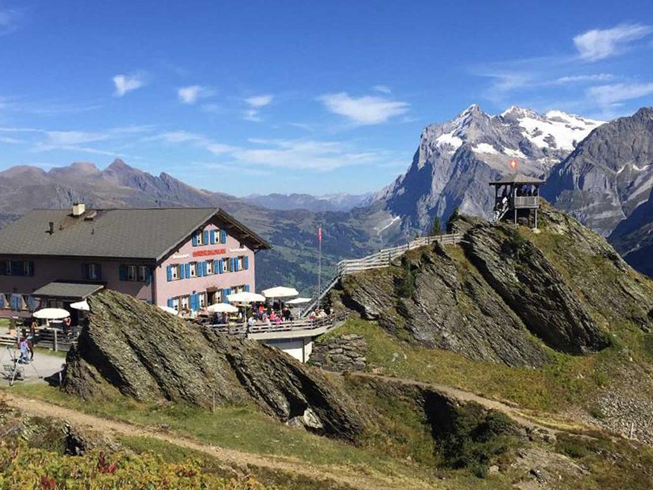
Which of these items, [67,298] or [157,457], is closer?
[157,457]

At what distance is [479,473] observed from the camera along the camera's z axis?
34053mm

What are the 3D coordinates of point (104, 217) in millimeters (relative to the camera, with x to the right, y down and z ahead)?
(-24191, -3024, 63540)

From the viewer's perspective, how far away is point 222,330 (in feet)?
147

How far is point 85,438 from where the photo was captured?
2628 centimetres

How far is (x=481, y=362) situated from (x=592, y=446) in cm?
1655

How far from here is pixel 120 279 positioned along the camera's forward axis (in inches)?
2176

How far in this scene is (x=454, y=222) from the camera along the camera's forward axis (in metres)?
69.8

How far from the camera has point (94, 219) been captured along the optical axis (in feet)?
209

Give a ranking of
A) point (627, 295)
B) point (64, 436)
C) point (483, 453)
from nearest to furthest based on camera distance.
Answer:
point (64, 436) → point (483, 453) → point (627, 295)

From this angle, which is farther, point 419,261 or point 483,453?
point 419,261

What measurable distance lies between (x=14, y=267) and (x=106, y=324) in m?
29.3

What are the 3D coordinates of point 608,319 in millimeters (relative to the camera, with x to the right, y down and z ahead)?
(30739, 8169, 61208)

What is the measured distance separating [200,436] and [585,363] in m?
38.7

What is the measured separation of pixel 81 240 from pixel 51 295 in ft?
23.3

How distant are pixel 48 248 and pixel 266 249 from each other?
2473 cm

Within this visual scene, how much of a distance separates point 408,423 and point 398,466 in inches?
325

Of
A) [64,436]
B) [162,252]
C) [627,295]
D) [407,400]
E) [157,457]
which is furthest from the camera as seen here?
[627,295]

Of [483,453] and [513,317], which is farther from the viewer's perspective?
[513,317]

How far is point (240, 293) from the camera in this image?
2169 inches

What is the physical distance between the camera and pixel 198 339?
130 feet

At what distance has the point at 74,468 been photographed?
1675 centimetres

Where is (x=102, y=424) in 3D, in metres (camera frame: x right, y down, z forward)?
(-11.48, 9.24, 29.88)
